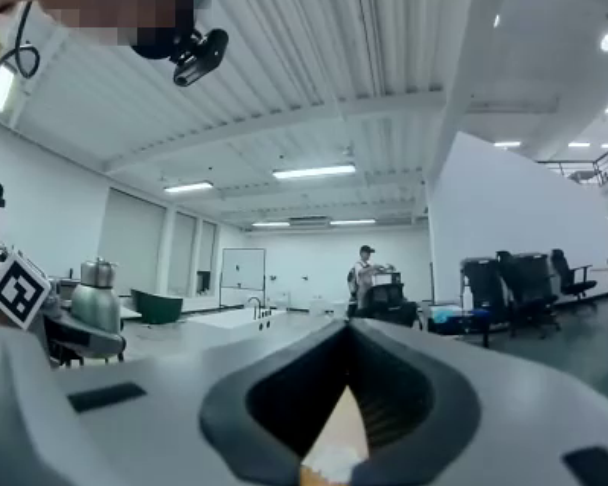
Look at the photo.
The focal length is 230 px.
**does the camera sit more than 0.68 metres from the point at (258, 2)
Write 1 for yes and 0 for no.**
1

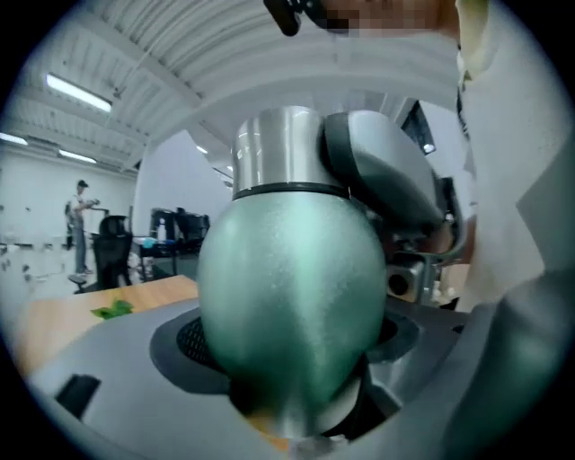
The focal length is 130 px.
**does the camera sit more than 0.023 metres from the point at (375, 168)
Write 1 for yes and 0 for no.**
1

